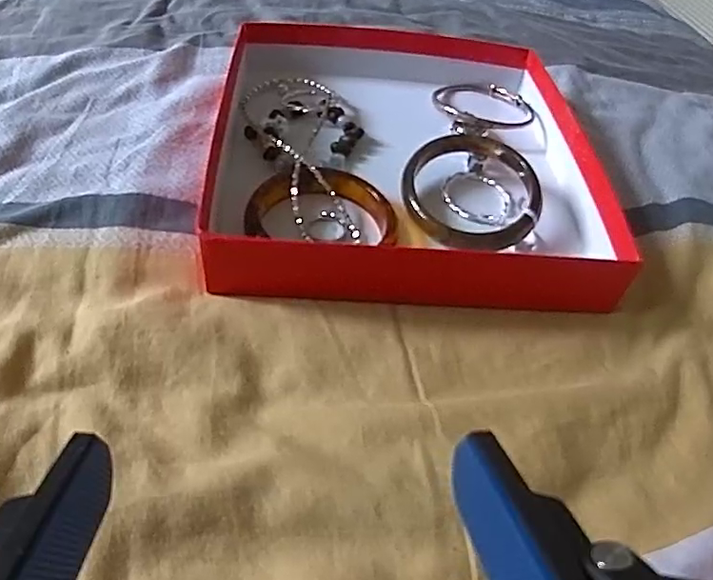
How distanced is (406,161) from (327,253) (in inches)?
4.79

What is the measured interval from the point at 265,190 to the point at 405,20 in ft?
0.951

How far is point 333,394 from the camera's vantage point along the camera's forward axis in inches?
9.04

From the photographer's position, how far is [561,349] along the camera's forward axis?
262mm

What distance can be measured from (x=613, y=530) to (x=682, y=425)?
7.0cm

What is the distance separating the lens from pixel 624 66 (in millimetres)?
503

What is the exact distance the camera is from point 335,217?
0.296 m

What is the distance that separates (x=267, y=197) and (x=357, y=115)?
104 millimetres

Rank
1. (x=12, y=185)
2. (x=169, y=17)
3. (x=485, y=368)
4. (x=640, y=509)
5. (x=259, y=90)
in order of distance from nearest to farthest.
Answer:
(x=640, y=509)
(x=485, y=368)
(x=12, y=185)
(x=259, y=90)
(x=169, y=17)

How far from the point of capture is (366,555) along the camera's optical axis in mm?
185

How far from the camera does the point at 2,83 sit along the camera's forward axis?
34.8 cm

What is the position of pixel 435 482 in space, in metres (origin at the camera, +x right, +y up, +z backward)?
(0.030, -0.070, -0.206)

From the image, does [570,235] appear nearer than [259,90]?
Yes

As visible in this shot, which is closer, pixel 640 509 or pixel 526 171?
pixel 640 509

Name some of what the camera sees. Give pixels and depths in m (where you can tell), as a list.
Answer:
- amber bangle (260,208)
- grey bangle (413,203)
- beaded chain (291,111)
- shallow red box (413,284): 0.256 m

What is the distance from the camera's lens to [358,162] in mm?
329

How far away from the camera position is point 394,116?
36.3 centimetres

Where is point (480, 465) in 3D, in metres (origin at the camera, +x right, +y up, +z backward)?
(0.023, -0.032, -0.104)
